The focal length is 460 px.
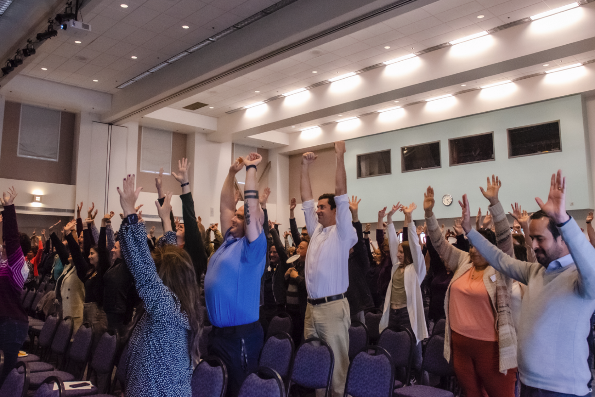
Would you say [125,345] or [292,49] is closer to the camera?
[125,345]

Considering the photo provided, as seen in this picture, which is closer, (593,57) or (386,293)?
(386,293)

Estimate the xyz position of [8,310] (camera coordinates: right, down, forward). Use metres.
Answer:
(-1.97, 0.76, 3.13)

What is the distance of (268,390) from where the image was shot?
7.41 ft

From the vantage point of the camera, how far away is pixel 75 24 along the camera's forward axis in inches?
267

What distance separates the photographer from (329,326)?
322cm

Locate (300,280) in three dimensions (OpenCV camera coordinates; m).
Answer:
(0.03, 0.81, 4.55)

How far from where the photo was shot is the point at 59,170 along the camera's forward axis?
476 inches

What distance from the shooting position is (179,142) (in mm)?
14031

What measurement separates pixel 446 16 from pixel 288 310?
569 centimetres

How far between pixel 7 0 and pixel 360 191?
9.36m

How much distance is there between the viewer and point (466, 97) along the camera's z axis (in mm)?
11102

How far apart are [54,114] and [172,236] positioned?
11.2 m

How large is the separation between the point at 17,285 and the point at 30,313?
5317 mm

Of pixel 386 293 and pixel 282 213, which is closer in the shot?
pixel 386 293

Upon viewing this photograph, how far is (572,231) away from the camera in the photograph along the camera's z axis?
1.86 m

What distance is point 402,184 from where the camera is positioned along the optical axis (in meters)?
12.5

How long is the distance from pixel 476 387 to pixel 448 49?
7265mm

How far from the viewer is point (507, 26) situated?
796 cm

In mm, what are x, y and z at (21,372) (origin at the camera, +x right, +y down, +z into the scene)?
(-1603, 1012, 2678)

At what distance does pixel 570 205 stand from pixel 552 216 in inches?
357

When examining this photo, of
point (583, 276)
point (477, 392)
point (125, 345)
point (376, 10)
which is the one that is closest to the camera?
point (583, 276)

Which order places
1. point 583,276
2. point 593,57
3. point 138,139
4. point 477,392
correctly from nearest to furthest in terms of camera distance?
1. point 583,276
2. point 477,392
3. point 593,57
4. point 138,139
